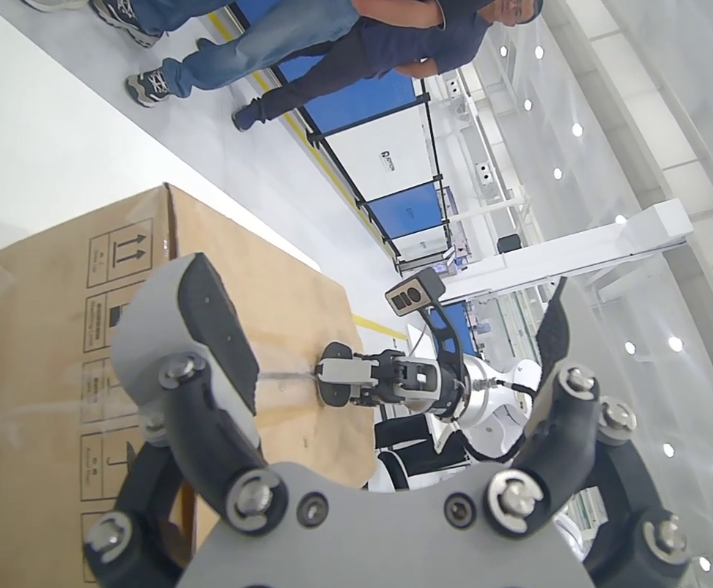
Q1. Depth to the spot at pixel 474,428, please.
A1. 37.5cm

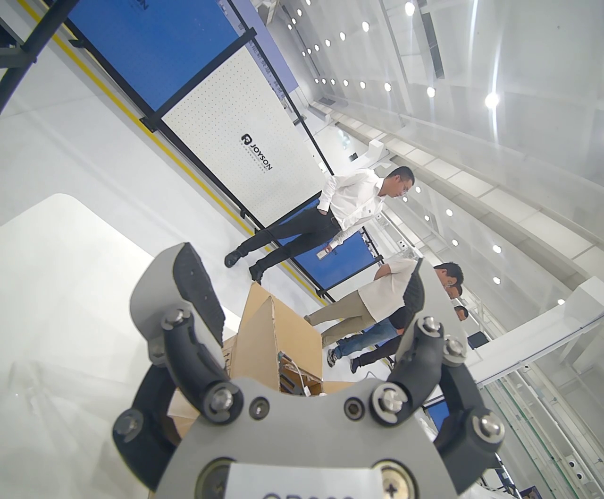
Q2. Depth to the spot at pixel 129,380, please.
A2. 35.3cm

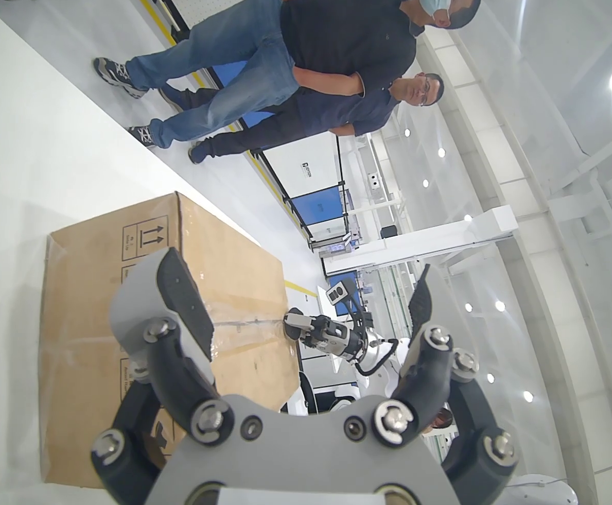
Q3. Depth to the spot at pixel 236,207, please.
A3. 233.7cm

